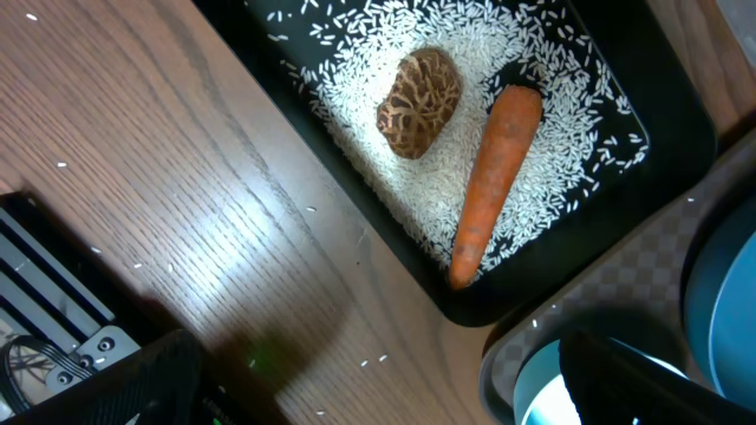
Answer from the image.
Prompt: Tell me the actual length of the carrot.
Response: 13.5 cm

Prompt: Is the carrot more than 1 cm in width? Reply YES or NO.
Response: YES

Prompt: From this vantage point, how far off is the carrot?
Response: 22.1 cm

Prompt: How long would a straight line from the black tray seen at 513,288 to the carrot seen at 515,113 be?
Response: 11.7 cm

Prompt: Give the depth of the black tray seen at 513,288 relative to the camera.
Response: 26.2 cm

